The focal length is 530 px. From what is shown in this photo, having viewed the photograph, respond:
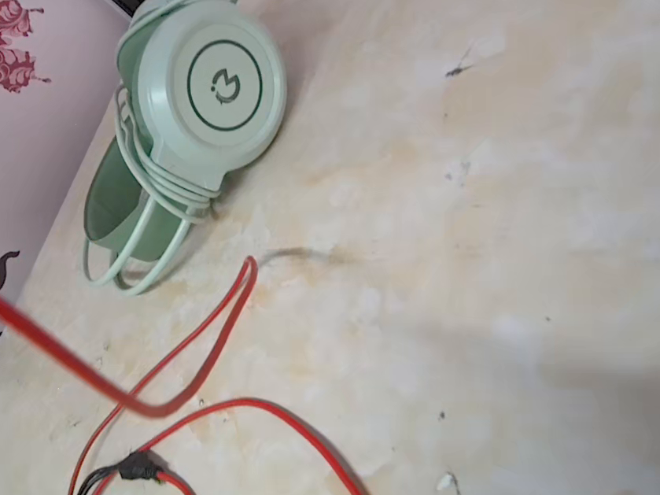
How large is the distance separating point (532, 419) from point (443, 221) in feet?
0.281

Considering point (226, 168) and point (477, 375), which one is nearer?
point (477, 375)

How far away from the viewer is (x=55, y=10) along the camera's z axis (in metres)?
0.694

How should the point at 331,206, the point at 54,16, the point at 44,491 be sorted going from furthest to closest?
the point at 54,16 → the point at 44,491 → the point at 331,206

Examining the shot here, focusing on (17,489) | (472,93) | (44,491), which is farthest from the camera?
(17,489)

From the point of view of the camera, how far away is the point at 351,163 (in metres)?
0.303

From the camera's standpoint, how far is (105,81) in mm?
749

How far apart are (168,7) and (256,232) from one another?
153 millimetres

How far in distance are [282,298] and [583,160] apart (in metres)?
0.142

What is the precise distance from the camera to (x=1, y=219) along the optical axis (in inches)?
24.96

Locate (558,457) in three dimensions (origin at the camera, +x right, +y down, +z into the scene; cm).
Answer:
(6.4, 5.9, 18.0)

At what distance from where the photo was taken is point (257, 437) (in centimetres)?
25.3

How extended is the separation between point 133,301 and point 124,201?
0.098m

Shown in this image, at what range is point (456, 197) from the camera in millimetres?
249

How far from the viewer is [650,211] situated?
20.0 cm

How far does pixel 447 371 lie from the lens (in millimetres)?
213

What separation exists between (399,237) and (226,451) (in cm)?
12.9

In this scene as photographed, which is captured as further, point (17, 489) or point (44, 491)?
point (17, 489)

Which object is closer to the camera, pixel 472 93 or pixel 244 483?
pixel 244 483

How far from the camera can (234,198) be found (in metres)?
0.363

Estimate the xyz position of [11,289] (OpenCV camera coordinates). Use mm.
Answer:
(-434, 54, 641)

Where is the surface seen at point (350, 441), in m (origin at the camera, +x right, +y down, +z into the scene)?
(0.006, 0.073, 0.222)

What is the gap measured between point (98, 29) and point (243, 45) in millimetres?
540
